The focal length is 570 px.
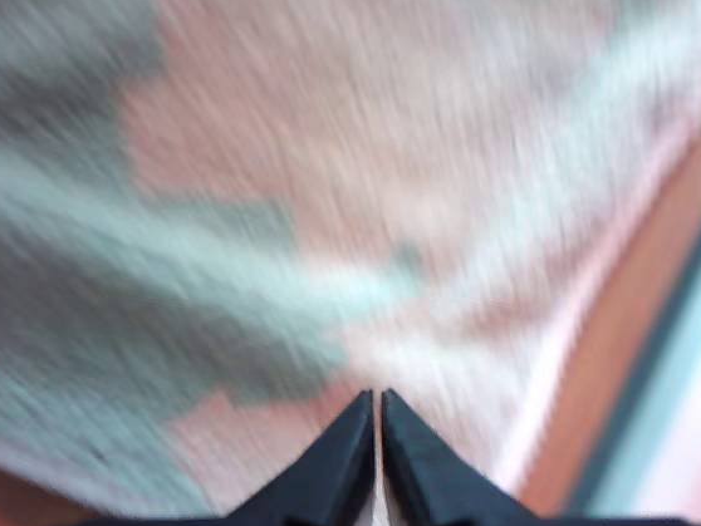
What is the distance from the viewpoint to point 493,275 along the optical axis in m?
0.207

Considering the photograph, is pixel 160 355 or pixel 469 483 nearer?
pixel 469 483

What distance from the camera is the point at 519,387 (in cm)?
22.2

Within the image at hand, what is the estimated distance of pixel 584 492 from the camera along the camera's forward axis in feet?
0.771

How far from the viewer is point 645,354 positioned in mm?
238

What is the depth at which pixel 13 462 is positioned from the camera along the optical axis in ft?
0.570

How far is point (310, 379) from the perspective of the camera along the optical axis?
19.8 cm

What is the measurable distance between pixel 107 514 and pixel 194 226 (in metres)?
0.097

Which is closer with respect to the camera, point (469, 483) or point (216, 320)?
point (469, 483)

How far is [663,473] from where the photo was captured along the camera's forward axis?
0.798 ft

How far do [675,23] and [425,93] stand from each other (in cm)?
11.6

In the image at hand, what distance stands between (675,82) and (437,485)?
0.213 metres

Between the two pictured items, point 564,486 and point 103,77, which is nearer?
point 103,77

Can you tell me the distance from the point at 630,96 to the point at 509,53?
5.5 cm

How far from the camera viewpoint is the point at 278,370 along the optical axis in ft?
0.638

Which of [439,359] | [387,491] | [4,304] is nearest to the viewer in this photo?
[387,491]

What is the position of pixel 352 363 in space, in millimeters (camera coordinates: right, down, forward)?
(1, 36, 201)

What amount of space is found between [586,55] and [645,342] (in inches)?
4.67

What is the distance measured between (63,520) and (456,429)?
0.451 feet

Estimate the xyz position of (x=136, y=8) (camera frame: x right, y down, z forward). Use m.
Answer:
(-0.061, -0.072, 0.165)

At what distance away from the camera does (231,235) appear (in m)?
0.186

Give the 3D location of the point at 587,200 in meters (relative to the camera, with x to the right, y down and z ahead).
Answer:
(0.089, -0.024, 0.215)

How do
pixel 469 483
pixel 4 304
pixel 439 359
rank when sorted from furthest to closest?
pixel 439 359
pixel 4 304
pixel 469 483
